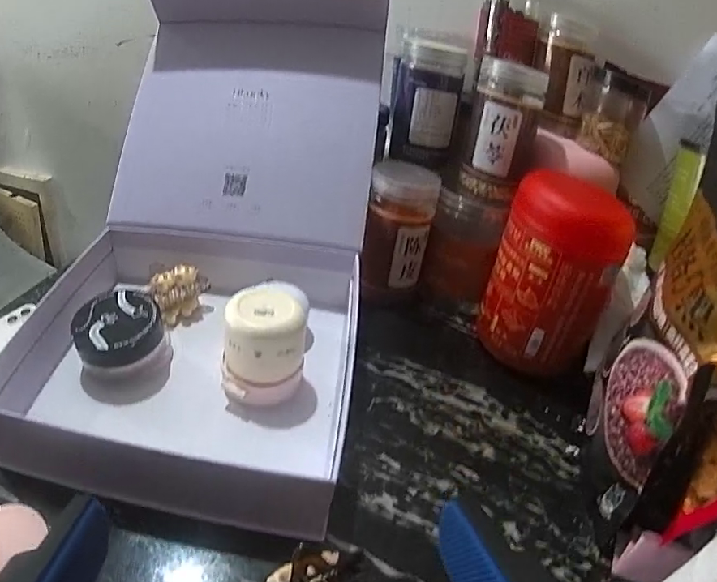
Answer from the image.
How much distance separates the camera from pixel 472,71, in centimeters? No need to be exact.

Around 45 cm.

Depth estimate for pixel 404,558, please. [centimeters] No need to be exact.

Close to 25 cm.

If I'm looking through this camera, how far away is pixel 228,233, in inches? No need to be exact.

Roughly 16 in from the viewpoint.

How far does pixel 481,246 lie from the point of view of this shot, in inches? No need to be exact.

It's roughly 17 in from the lens.

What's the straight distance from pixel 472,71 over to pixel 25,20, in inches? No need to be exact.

Estimated: 31 in.

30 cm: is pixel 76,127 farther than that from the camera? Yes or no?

yes

